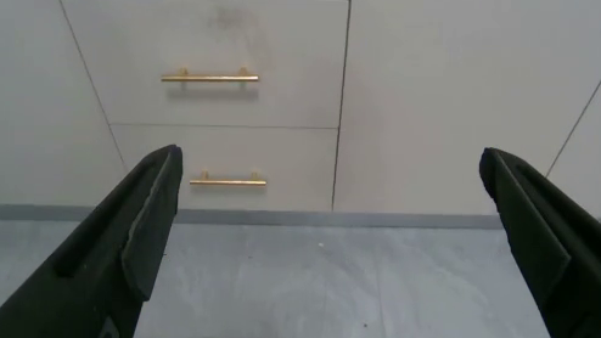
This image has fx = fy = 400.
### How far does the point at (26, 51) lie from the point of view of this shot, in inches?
25 inches

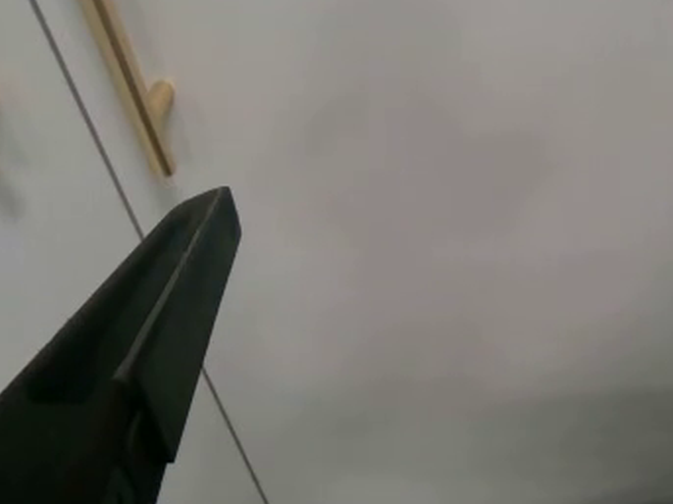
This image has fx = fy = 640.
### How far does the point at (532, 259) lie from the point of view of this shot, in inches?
13 inches

